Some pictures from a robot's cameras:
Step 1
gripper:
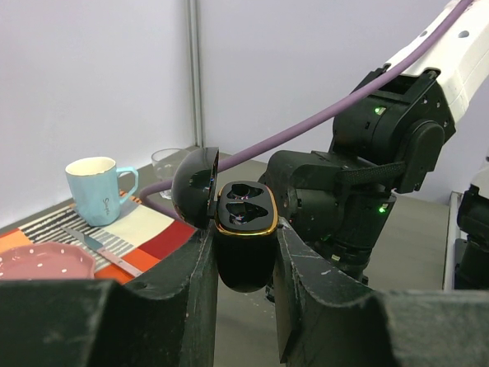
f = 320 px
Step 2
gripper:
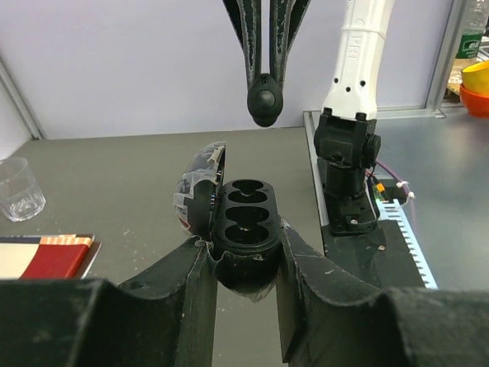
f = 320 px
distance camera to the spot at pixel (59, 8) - 68.3 centimetres
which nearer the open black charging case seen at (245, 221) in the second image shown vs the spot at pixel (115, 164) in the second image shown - the open black charging case seen at (245, 221) in the second image shown
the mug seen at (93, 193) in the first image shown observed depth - 54.9 centimetres
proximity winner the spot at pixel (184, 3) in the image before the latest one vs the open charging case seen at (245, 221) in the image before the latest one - the open charging case seen at (245, 221) in the image before the latest one
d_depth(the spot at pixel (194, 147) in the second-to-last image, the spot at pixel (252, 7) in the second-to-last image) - 22.4 centimetres
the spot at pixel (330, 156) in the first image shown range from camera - 26.8 centimetres
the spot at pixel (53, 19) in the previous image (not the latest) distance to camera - 61.4 centimetres
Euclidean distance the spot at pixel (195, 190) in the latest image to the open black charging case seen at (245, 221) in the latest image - 2.9 centimetres
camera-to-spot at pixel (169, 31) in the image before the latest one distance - 86.2 centimetres
